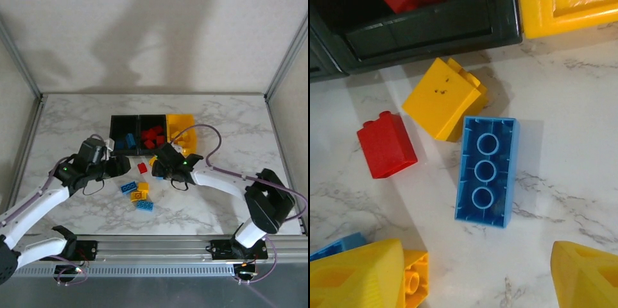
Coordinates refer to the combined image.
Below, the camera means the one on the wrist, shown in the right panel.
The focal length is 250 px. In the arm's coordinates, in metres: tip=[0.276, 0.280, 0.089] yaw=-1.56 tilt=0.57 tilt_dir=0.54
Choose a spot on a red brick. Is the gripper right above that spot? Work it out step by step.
Red brick: at (387, 144)
Spot straight below the gripper: (508, 223)
Gap right in the picture ≈ -0.086 m
Gap up in the picture ≈ 0.049 m
Picture right, in the arm's axes = (cos(yaw), sin(yaw)) = (cos(-1.56), sin(-1.56)) = (0.011, -1.000)
Picture up, in the arm's axes = (-sin(yaw), cos(yaw)) = (1.000, 0.011)
Move = gap right × picture right + gap up × picture up = -0.086 × (0.011, -1.000) + 0.049 × (1.000, 0.011) = (0.048, 0.087) m
New position = tip + move = (0.276, 0.280) + (0.048, 0.087) = (0.324, 0.367) m
Distance to move = √(0.048² + 0.087²) = 0.099 m
Lined up (within 0.02 m)? 0.099 ≥ 0.02, so no
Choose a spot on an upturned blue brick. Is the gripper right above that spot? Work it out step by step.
Upturned blue brick: at (486, 169)
Spot straight below the gripper: (508, 223)
Gap right in the picture ≈ -0.015 m
Gap up in the picture ≈ 0.031 m
Picture right, in the arm's axes = (cos(yaw), sin(yaw)) = (cos(-1.56), sin(-1.56)) = (0.011, -1.000)
Picture up, in the arm's axes = (-sin(yaw), cos(yaw)) = (1.000, 0.011)
Move = gap right × picture right + gap up × picture up = -0.015 × (0.011, -1.000) + 0.031 × (1.000, 0.011) = (0.031, 0.015) m
New position = tip + move = (0.276, 0.280) + (0.031, 0.015) = (0.307, 0.295) m
Distance to move = √(0.031² + 0.015²) = 0.034 m
Lined up (within 0.02 m)? 0.034 ≥ 0.02, so no
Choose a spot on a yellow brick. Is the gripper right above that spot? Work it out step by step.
Yellow brick: at (443, 97)
Spot straight below the gripper: (508, 223)
Gap right in the picture ≈ -0.035 m
Gap up in the picture ≈ 0.072 m
Picture right, in the arm's axes = (cos(yaw), sin(yaw)) = (cos(-1.56), sin(-1.56)) = (0.011, -1.000)
Picture up, in the arm's axes = (-sin(yaw), cos(yaw)) = (1.000, 0.011)
Move = gap right × picture right + gap up × picture up = -0.035 × (0.011, -1.000) + 0.072 × (1.000, 0.011) = (0.072, 0.036) m
New position = tip + move = (0.276, 0.280) + (0.072, 0.036) = (0.348, 0.316) m
Distance to move = √(0.072² + 0.036²) = 0.080 m
Lined up (within 0.02 m)? 0.080 ≥ 0.02, so no
